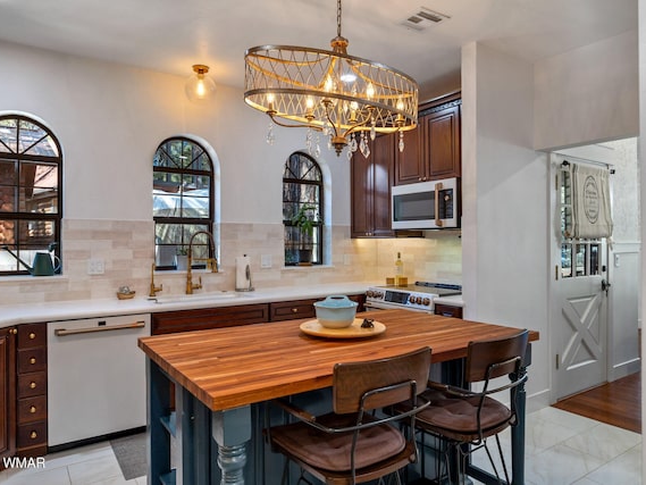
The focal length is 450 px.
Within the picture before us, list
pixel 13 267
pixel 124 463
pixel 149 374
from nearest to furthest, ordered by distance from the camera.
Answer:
pixel 149 374
pixel 124 463
pixel 13 267

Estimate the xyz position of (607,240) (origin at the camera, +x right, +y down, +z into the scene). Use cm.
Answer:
(271, -2, 432)

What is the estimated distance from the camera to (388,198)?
14.2 ft

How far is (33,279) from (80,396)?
0.95m

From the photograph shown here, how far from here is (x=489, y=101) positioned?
343 cm

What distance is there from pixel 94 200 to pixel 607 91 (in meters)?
3.91

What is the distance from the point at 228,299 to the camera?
351 cm

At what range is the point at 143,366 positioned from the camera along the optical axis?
312 centimetres

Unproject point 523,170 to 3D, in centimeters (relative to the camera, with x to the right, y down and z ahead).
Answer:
(162, -58, 364)

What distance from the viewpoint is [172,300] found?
3569 mm

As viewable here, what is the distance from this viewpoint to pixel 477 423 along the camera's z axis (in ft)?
5.97

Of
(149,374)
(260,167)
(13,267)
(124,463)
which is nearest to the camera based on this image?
(149,374)

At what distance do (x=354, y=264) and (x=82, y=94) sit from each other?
117 inches

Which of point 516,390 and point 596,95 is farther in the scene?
point 596,95

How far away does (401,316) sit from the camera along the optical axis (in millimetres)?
2735

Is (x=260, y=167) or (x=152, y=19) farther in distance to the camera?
(x=260, y=167)

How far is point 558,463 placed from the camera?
2.79 m

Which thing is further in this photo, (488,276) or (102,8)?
(488,276)

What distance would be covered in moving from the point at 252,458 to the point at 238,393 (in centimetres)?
71

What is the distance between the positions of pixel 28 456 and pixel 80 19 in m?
2.77

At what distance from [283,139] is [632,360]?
4175mm

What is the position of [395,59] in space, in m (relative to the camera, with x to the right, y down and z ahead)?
(0.58, -1.47, 3.63)

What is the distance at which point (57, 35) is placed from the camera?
3.09m
